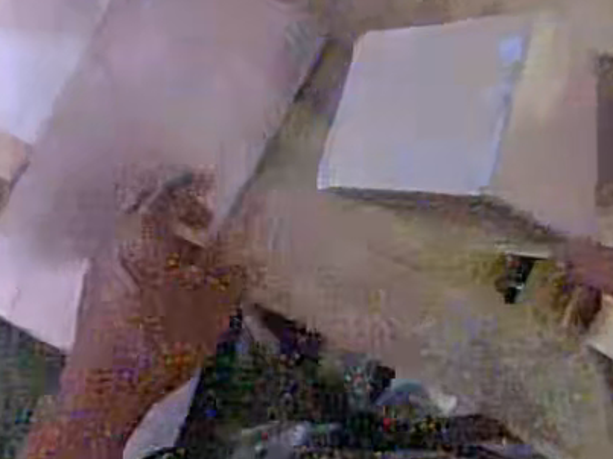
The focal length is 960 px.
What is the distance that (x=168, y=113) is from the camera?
0.621m

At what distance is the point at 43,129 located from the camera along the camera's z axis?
2.008ft

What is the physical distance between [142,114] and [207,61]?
5.5 cm

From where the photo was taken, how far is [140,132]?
62.0 cm

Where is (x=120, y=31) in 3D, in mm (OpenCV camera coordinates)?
(-119, -127, 613)

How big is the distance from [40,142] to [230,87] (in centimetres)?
12.6

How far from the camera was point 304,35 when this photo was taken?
0.618 metres

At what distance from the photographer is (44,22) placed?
1.979ft

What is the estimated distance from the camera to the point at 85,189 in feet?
2.015

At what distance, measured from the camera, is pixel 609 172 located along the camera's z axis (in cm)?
47.1

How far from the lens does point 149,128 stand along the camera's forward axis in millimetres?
620

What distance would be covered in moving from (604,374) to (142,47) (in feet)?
1.166

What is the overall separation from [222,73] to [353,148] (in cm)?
13.6

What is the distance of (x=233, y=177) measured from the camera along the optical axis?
0.622 metres

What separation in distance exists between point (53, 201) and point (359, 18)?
227mm

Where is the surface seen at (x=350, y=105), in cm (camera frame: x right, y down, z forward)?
(2.4, -6.9, 53.3)

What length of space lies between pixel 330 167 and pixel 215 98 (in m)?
0.133

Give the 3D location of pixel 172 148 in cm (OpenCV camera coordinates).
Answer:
(-8.7, -5.3, 62.3)
